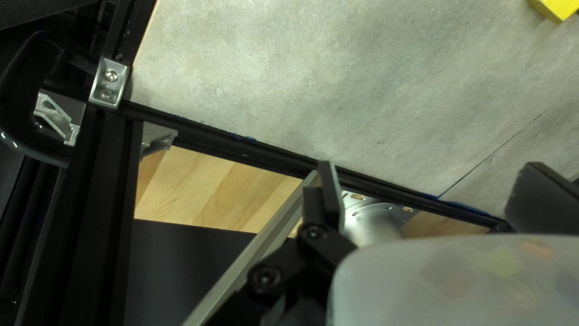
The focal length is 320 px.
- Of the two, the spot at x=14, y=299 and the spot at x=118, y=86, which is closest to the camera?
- the spot at x=118, y=86
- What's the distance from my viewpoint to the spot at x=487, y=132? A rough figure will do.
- 43 cm
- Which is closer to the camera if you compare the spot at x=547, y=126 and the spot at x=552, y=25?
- the spot at x=552, y=25
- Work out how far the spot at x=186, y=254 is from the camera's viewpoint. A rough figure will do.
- 49 cm
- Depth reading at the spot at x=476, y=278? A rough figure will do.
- 7 cm
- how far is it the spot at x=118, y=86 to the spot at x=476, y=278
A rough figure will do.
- 25 cm
